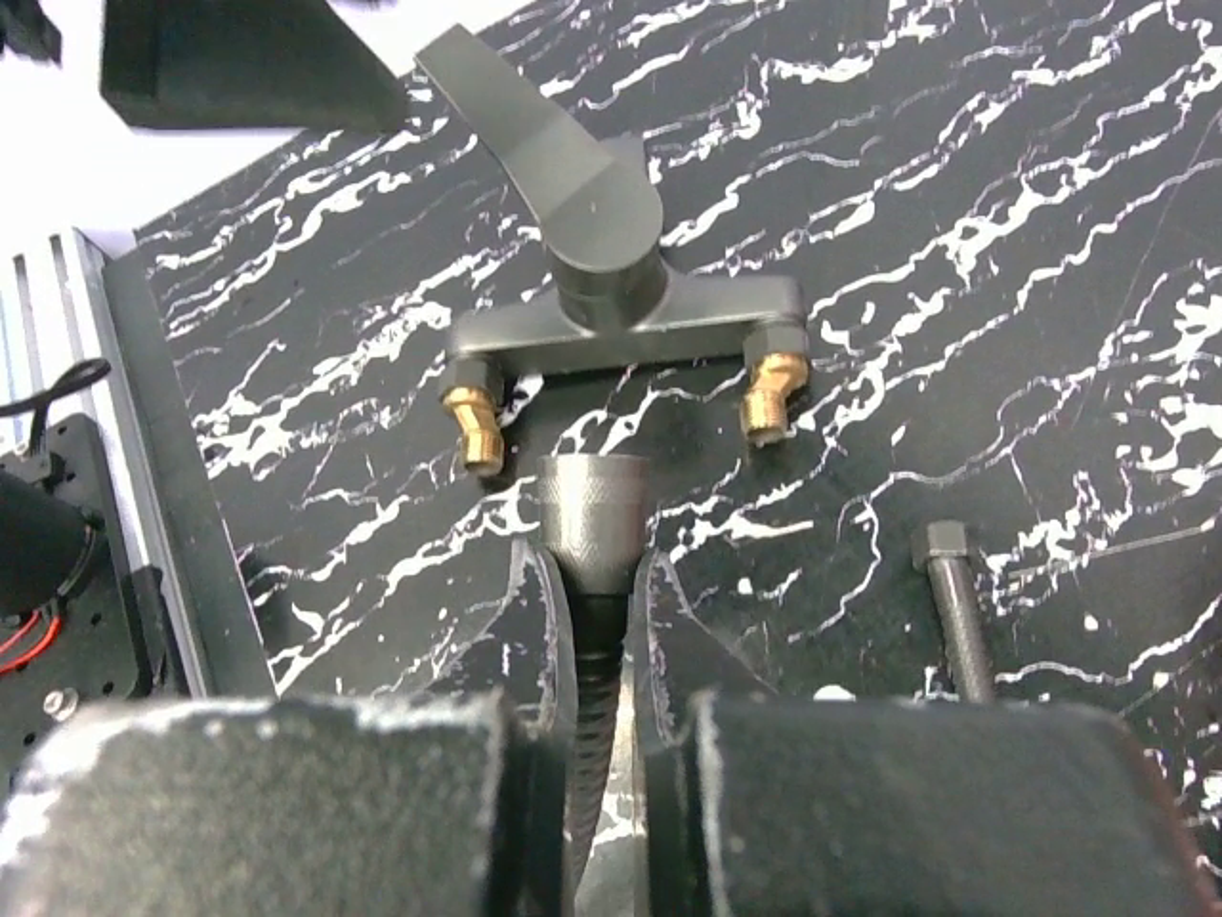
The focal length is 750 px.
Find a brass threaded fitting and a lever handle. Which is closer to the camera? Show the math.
Brass threaded fitting: at (472, 409), depth: about 35.1 cm
Lever handle: at (596, 209), depth: about 30.0 cm
Depths: 30.0 < 35.1
Closer: lever handle
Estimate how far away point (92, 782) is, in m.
0.03
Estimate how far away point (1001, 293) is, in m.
0.35
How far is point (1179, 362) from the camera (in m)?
0.31
